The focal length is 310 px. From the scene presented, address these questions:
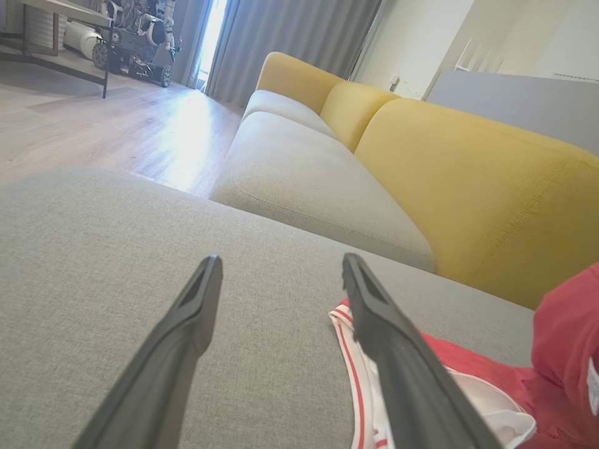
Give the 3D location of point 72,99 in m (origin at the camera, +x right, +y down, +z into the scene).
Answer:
(-1.282, -0.712, 1.642)

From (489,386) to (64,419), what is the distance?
0.31 m

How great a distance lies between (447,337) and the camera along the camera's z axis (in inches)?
14.15

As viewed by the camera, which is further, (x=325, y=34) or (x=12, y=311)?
(x=325, y=34)

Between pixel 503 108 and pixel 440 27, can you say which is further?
pixel 440 27

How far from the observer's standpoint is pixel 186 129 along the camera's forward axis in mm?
2001

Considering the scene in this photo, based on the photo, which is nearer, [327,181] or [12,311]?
[12,311]

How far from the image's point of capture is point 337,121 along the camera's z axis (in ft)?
6.97

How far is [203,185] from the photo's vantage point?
4.537ft

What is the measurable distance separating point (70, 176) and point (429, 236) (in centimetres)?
83.5

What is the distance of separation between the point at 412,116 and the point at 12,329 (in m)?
1.32

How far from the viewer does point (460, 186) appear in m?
0.83

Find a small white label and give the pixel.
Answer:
(593, 386)

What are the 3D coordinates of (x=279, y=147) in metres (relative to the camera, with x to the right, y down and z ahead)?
(-0.061, -0.235, 0.940)

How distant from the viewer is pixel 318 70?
269.9 cm

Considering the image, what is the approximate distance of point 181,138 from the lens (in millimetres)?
1817

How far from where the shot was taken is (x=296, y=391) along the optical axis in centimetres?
22.4

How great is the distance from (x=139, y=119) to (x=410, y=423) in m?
2.11
